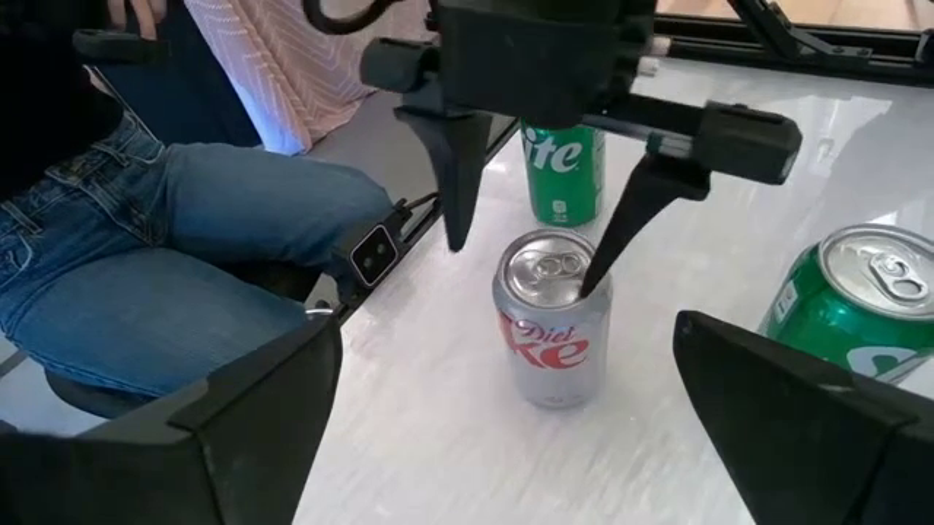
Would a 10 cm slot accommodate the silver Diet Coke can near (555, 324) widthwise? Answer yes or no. Yes
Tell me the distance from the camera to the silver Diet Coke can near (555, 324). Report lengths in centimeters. The camera is separated from the silver Diet Coke can near (555, 324) by 24.2 cm.
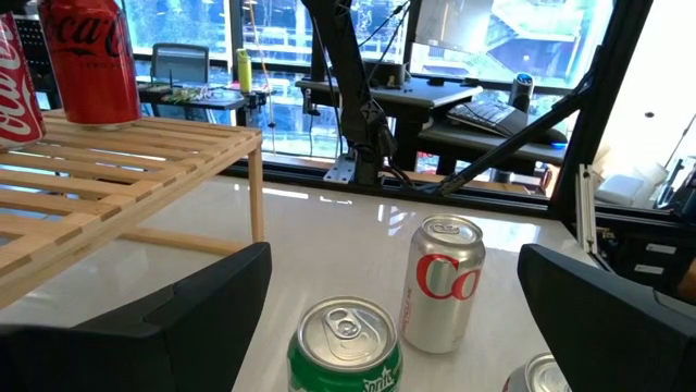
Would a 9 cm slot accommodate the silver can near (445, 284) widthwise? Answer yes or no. Yes
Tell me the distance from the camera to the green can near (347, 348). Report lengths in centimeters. The camera is separated from the green can near (347, 348) by 18.1 cm.
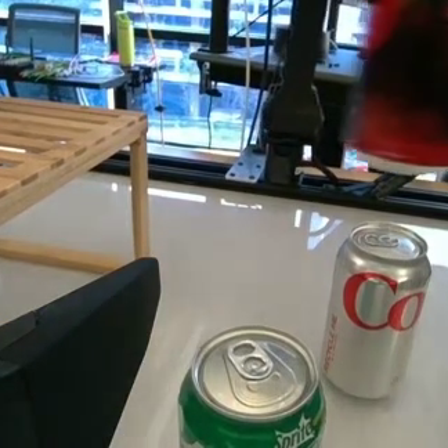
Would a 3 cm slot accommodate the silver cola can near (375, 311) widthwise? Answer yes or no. No
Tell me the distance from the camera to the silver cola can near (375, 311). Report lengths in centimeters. The camera is separated from the silver cola can near (375, 311) by 29.8 cm.
